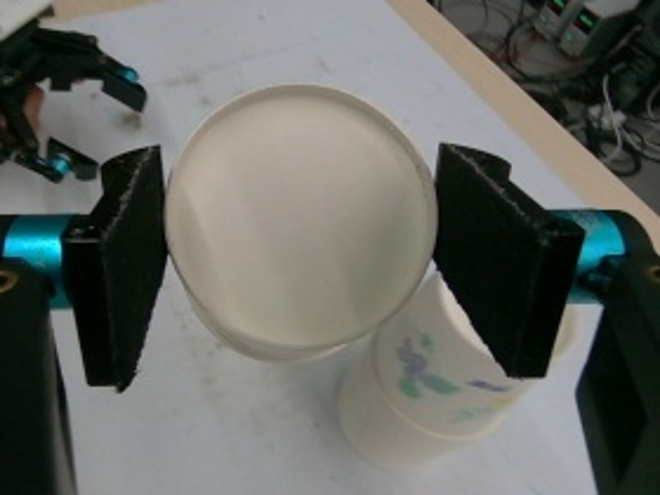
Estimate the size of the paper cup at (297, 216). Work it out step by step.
Physical size: about 5.4 cm
Endpoints: (181, 275), (419, 156)
Size in the image = sqrt((419 - 181)^2 + (275 - 156)^2) = 266 px
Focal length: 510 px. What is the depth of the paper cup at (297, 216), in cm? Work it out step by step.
Depth = focal length * physical size / size in the image = 510 * 5.4 / 266 = 10.4 cm
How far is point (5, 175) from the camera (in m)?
0.44
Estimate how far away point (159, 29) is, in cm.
56.9
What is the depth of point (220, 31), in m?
0.57
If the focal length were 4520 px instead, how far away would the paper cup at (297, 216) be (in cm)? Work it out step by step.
Depth = focal length * physical size / size in the image = 4520 * 5.4 / 266 = 91.8 cm
